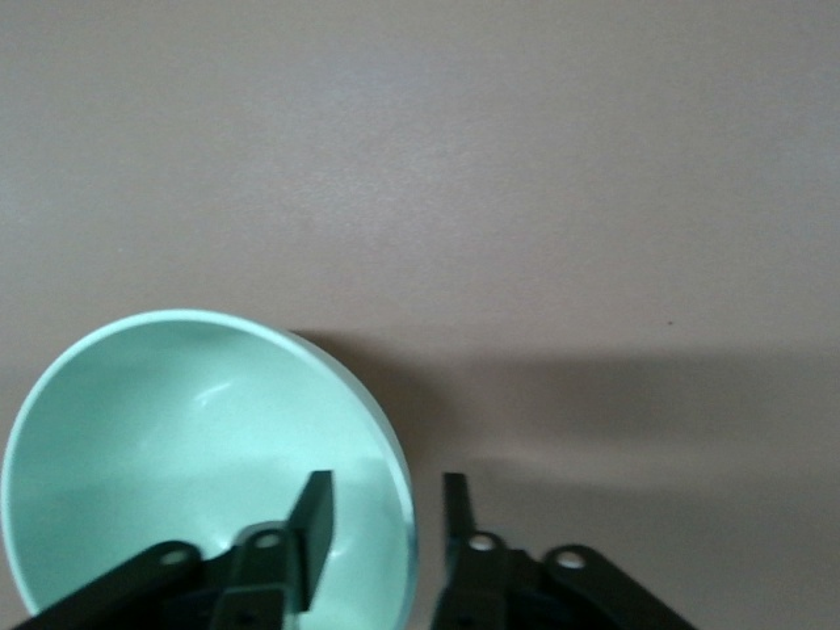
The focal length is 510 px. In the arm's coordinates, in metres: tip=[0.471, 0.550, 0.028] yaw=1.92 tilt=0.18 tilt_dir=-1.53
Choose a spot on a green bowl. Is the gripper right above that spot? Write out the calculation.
Green bowl: pixel (181, 425)
Spot straight below the gripper: (409, 465)
Offset right in the image ≈ -0.087 m
Offset up in the image ≈ 0.017 m
Image right, in the arm's axes = (cos(yaw), sin(yaw)) = (cos(1.92), sin(1.92)) = (-0.342, 0.940)
Image up, in the arm's axes = (-sin(yaw), cos(yaw)) = (-0.940, -0.342)
Move = offset right * image right + offset up * image up = -0.087 * (-0.342, 0.940) + 0.017 * (-0.940, -0.342) = (0.014, -0.088) m
Goal = tip + move = (0.471, 0.550) + (0.014, -0.088) = (0.485, 0.462) m
Distance to move = sqrt(0.014^2 + (-0.088)^2) = 0.089 m
Lined up (within 0.02 m)? 0.089 >= 0.02, so no
